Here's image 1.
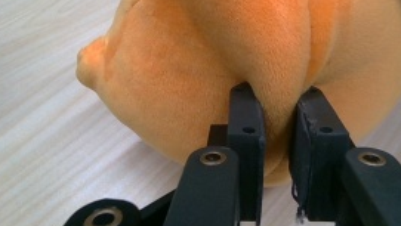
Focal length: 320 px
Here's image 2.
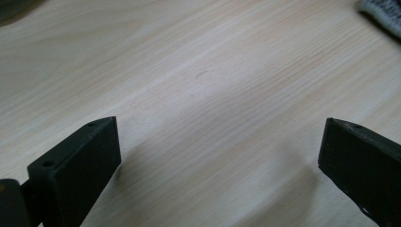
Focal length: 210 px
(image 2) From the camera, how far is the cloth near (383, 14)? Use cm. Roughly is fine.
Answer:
14cm
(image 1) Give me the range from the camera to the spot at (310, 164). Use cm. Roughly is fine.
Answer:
8cm
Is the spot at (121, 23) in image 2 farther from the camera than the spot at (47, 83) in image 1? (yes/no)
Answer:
no
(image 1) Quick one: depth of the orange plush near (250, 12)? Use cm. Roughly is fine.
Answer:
10cm
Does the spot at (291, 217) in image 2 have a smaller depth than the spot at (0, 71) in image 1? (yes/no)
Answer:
yes
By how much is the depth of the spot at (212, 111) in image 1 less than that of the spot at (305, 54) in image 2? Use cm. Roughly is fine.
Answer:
3cm
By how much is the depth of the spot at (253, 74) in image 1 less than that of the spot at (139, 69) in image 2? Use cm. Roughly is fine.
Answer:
3cm
